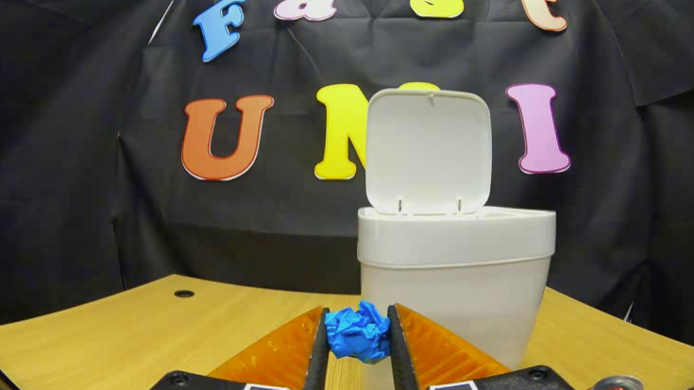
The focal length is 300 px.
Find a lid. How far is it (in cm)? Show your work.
Pixel: (429, 125)
Endpoints: (367, 151), (490, 151)
Size in the image = 490 - 367 = 123 px
Actual size: about 17.9 cm
Distance = focal length * actual size / size in the image = 300 * 17.9 / 123 = 43.7 cm
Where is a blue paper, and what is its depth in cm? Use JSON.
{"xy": [358, 328], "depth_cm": 12.4}
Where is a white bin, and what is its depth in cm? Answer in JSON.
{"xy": [454, 252], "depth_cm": 23.5}
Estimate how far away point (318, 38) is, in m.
0.829
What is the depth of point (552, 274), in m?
0.699
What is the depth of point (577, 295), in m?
0.665
